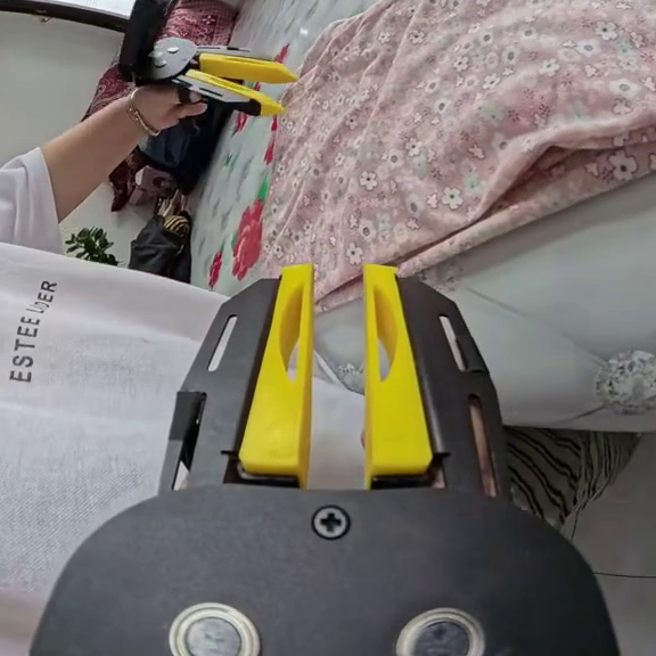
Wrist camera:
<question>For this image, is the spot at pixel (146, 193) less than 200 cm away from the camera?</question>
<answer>Yes</answer>
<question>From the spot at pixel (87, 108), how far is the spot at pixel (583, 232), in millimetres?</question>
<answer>approx 2143 mm</answer>
